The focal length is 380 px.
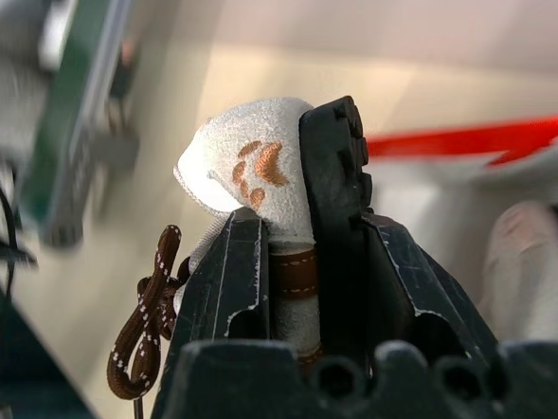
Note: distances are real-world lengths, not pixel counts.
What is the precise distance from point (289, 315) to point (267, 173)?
0.106 feet

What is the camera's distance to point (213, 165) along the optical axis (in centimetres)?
9.9

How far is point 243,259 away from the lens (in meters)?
0.071

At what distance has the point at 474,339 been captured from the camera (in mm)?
62

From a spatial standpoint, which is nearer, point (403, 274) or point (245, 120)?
point (403, 274)

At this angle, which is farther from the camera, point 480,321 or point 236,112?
point 236,112

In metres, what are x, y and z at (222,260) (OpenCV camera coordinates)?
(-0.011, 0.010, 0.071)

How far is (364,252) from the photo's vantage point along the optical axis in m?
0.083

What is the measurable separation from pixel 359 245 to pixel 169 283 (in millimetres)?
62

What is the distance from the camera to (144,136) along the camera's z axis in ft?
1.278

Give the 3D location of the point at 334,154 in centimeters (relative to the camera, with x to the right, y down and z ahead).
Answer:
(1.3, -1.3, 9.0)

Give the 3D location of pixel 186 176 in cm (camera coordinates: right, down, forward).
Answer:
(-2.7, -1.0, 11.0)

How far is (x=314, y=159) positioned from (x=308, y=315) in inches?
1.41

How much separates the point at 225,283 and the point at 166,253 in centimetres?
5.4

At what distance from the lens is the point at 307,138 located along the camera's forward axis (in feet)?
0.302

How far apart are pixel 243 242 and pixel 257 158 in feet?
0.080

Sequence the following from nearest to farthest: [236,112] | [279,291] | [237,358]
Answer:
1. [237,358]
2. [279,291]
3. [236,112]

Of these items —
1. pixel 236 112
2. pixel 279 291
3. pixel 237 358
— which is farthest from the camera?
pixel 236 112

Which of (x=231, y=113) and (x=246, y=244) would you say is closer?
(x=246, y=244)

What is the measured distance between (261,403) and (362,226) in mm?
47

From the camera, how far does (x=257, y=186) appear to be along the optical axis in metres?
0.089

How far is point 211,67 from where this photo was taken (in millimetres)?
351

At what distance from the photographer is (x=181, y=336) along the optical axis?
6.2 centimetres
